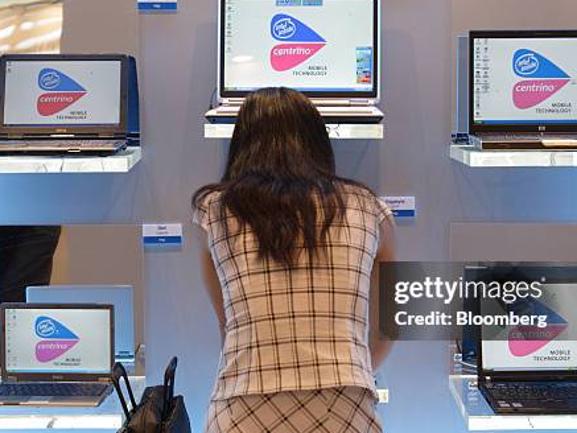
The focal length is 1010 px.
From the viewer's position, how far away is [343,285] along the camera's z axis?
2122mm

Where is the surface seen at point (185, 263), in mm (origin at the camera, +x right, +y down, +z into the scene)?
(-329, 150, 3236)

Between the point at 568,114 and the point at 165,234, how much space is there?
1.29 metres

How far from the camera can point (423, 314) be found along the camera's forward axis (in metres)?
3.31

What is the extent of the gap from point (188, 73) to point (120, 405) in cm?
103

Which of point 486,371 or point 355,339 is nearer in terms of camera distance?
point 355,339

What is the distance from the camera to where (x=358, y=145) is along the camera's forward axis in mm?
3195

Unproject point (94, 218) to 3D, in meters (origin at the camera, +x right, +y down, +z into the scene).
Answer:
(-0.62, 0.01, 3.22)

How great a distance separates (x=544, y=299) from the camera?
3.12 metres

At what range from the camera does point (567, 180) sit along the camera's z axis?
321 centimetres

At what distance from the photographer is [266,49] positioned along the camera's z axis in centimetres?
297

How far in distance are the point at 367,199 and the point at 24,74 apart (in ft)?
4.44

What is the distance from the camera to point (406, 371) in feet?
10.7

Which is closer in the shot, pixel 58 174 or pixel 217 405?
pixel 217 405

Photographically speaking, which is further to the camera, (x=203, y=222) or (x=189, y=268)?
(x=189, y=268)

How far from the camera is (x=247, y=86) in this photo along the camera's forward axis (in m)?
2.96

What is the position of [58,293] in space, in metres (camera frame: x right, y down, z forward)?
(-0.73, 0.24, 3.21)

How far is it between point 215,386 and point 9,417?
89 centimetres

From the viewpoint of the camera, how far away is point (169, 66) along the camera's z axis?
3.15m

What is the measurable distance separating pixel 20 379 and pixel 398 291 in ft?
4.02

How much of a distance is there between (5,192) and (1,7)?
0.58 m
